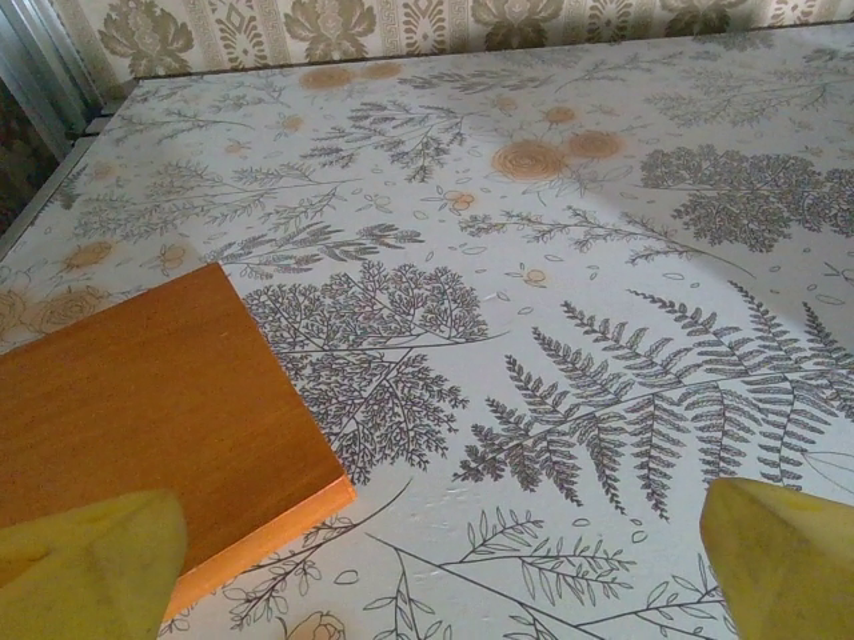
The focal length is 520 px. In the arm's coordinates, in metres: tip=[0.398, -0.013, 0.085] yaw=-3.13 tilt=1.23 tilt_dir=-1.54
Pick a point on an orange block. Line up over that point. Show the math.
Orange block: pixel (147, 400)
Going straight down, the gripper lands at: (456, 619)
Offset right in the picture ≈ -0.103 m
Offset up in the picture ≈ 0.063 m
Picture right, in the arm's axes = (cos(yaw), sin(yaw)) = (cos(-3.13), sin(-3.13)) = (-1.000, -0.012)
Picture up, in the arm's axes = (-sin(yaw), cos(yaw)) = (0.012, -1.000)
Move = offset right · picture right + offset up · picture up = -0.103 · (-1.000, -0.012) + 0.063 · (0.012, -1.000) = (0.104, -0.062) m
New position = tip + move = (0.398, -0.013) + (0.104, -0.062) = (0.502, -0.075) m
Distance to move = √(0.104² + (-0.062)²) = 0.121 m
Lined up to begin with (within 0.02 m)? 0.121 ≥ 0.02, so no
